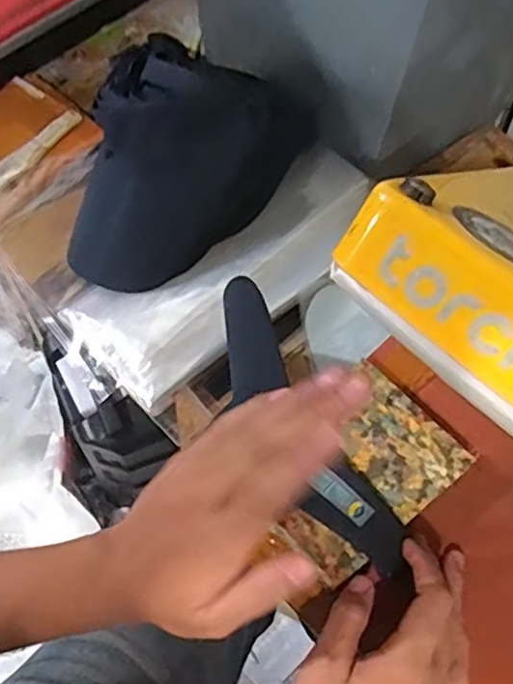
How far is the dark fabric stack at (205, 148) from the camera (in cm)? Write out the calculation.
Edges: (227, 68), (124, 293)
Physical size ~ 24.5 cm
Size in the image = sqrt((227 - 124)**2 + (293 - 68)**2) = 247 px
Focal length ~ 650 px
Depth = focal length * physical size / size in the image = 650 * 24.5 / 247 = 64.5 cm
